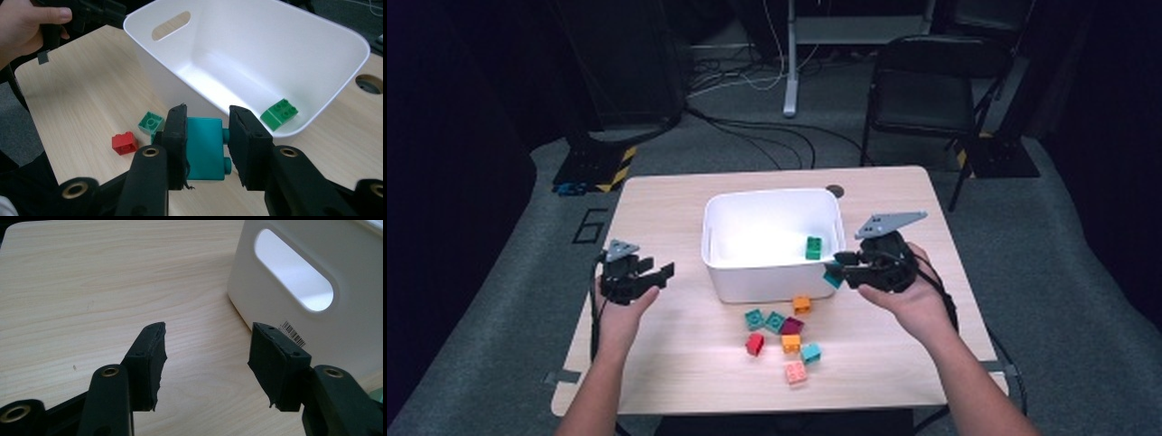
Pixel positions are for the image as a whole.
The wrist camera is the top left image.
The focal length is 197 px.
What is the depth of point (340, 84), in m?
0.23
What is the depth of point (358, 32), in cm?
140.0
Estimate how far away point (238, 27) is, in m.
0.34
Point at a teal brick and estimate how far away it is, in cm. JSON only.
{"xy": [205, 148], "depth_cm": 9.4}
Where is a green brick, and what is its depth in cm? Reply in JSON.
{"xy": [279, 113], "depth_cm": 30.7}
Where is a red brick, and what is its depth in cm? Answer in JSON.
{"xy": [125, 143], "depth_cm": 28.9}
